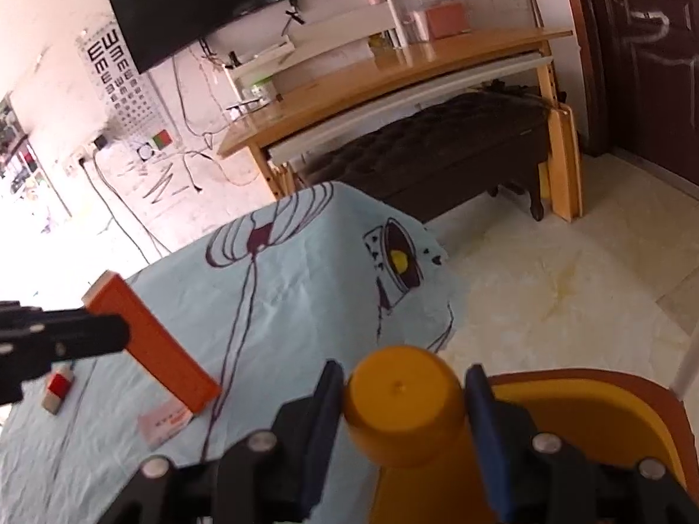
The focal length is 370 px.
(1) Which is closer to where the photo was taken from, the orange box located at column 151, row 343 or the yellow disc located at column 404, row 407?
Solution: the yellow disc
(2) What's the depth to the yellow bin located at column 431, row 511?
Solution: about 29.3 cm
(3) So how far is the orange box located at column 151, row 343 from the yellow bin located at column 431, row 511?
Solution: about 27.6 cm
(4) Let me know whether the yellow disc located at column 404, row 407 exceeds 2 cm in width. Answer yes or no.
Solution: yes
